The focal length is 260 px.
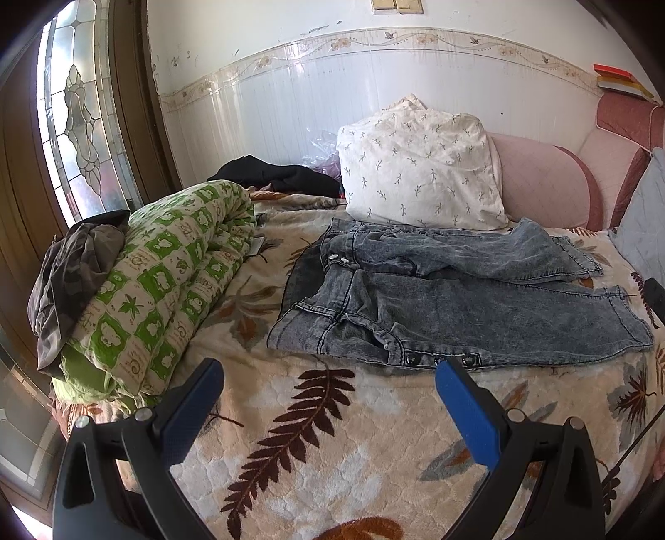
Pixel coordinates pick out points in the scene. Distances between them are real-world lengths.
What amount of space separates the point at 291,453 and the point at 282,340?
0.130m

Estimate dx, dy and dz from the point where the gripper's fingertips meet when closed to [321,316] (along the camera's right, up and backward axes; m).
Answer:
(-0.008, -0.003, -0.176)

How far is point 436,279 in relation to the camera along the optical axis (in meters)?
0.349

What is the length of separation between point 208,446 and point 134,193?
3.415 ft

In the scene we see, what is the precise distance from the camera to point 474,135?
0.477m

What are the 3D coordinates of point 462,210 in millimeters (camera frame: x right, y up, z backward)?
(291, 163, -481)

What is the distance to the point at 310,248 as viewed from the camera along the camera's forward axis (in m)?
0.477

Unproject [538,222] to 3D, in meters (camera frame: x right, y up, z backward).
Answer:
(0.565, 0.169, -0.497)

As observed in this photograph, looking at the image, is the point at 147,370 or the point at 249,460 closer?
the point at 249,460

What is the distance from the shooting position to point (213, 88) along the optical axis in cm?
75.4

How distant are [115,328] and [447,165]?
0.608 metres

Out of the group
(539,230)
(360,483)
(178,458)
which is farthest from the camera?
(539,230)

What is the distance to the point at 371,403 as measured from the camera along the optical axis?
235 mm

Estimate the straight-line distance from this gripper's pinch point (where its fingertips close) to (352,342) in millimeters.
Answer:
137

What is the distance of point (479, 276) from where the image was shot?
1.093ft

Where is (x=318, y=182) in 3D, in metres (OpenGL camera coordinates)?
(-0.024, 0.265, -0.618)

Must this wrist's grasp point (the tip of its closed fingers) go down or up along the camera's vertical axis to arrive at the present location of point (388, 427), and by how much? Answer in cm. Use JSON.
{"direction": "down", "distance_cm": 10.0}

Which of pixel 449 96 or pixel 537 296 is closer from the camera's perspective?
pixel 537 296

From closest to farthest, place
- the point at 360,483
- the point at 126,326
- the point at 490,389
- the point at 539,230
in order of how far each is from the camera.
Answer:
the point at 360,483 < the point at 126,326 < the point at 490,389 < the point at 539,230

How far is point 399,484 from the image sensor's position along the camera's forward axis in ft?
0.539

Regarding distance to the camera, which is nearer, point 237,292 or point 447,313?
point 447,313

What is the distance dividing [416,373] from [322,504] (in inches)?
6.57

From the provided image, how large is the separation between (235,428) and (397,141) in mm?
617

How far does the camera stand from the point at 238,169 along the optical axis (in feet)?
2.354

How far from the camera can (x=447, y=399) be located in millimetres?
94

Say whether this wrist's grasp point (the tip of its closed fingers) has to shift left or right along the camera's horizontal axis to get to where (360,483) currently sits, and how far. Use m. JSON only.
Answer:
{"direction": "right", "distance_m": 0.029}

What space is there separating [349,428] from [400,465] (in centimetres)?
6.2
